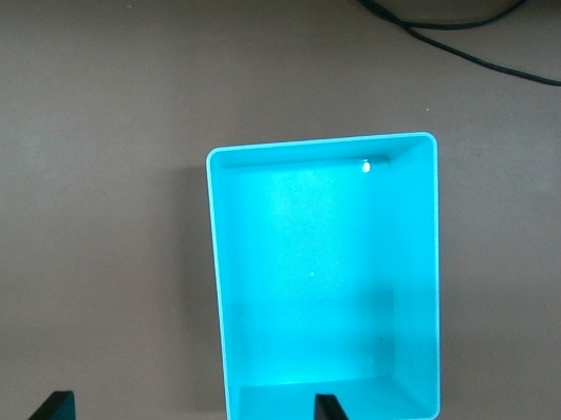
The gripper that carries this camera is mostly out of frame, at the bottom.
claw tip to the bin located at (323, 284) distance	39.7 centimeters
